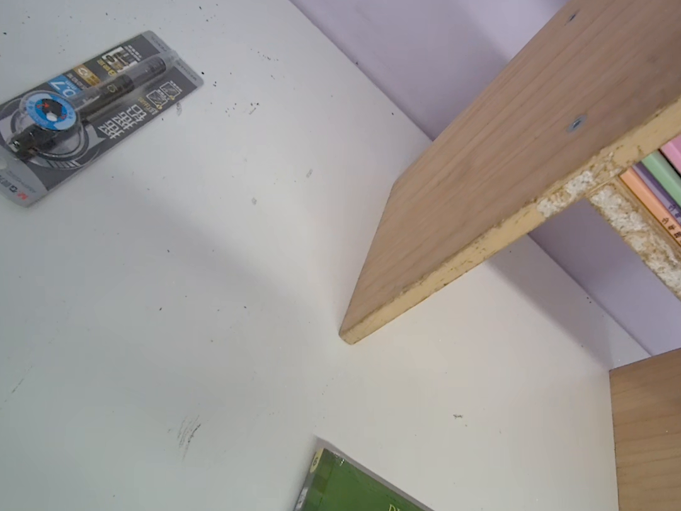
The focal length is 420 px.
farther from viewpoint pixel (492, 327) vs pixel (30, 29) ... Pixel (492, 327).
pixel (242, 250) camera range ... 330 millimetres.
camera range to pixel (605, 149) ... 178 millimetres.
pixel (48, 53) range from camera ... 323 millimetres.
